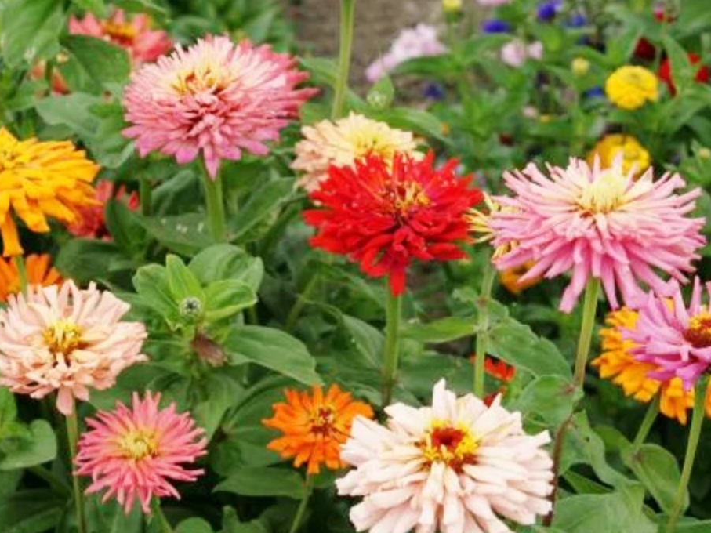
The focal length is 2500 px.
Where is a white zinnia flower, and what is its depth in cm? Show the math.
Pixel: (446, 472)
Edge pixels: (339, 478), (552, 473)
Apparent size = √((552 - 339)² + (478 - 473)²) = 213 px
Real size ≈ 8.8 cm
Depth = focal length · real size / apparent size = 2500 · 8.8 / 213 = 103.3 cm
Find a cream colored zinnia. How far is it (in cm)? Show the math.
Pixel: (345, 145)
Edge pixels: (291, 164), (411, 132)
Apparent size = √((411 - 291)² + (164 - 132)²) = 124 px
Real size ≈ 7.1 cm
Depth = focal length · real size / apparent size = 2500 · 7.1 / 124 = 143.1 cm
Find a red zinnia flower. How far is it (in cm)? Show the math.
Pixel: (393, 215)
Edge pixels: (305, 219), (480, 198)
Apparent size = √((480 - 305)² + (219 - 198)²) = 176 px
Real size ≈ 9.0 cm
Depth = focal length · real size / apparent size = 2500 · 9.0 / 176 = 127.8 cm
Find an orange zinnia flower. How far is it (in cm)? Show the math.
Pixel: (315, 426)
Edge pixels: (270, 450), (360, 401)
Apparent size = √((360 - 270)² + (450 - 401)²) = 102 px
Real size ≈ 5.4 cm
Depth = focal length · real size / apparent size = 2500 · 5.4 / 102 = 132.4 cm
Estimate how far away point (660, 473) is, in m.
1.31
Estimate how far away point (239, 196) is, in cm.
150.8
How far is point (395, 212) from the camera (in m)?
1.27
